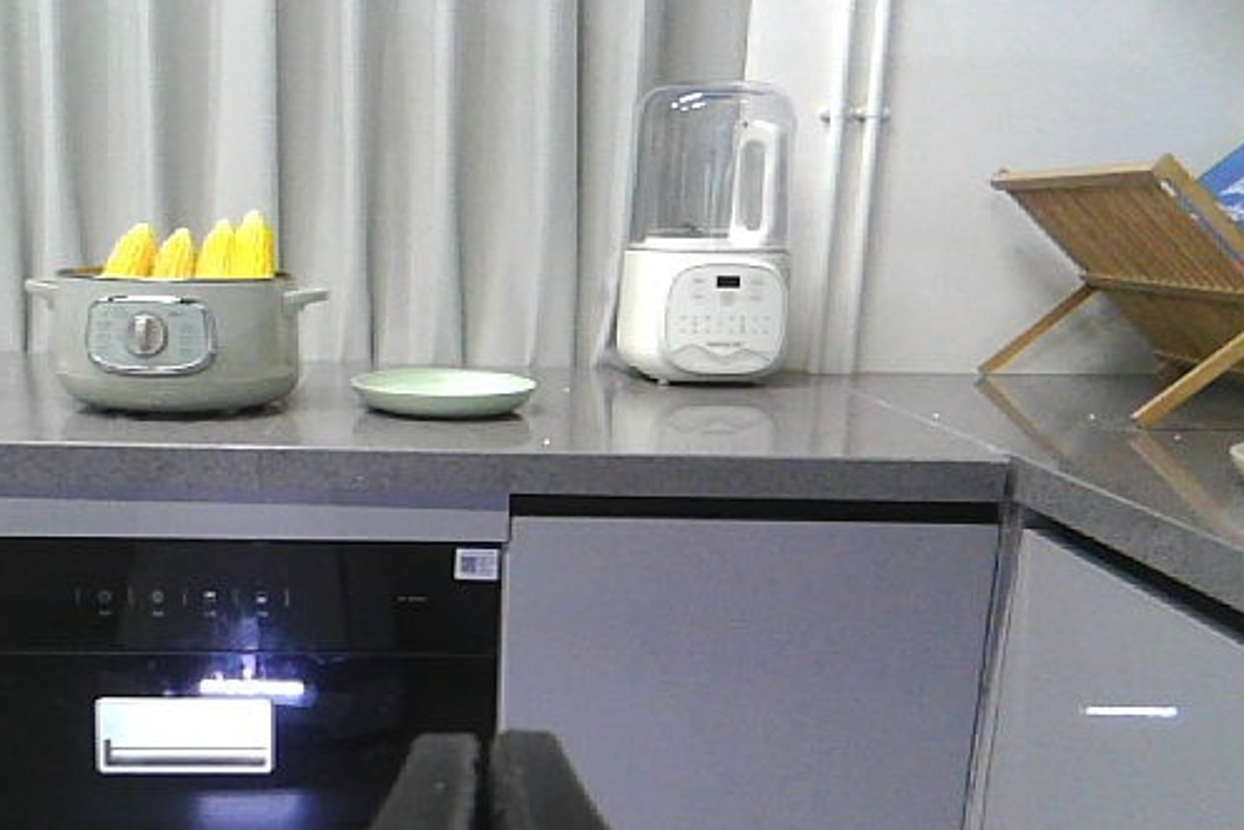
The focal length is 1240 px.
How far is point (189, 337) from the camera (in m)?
1.189
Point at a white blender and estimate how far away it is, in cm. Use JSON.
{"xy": [706, 231], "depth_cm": 161.1}
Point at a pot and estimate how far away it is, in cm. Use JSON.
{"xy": [169, 334], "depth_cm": 118.3}
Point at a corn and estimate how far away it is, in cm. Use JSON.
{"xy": [181, 252], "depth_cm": 136.3}
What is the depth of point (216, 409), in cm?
124.9
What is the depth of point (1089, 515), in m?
1.021
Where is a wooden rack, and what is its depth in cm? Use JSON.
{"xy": [1152, 267], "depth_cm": 148.1}
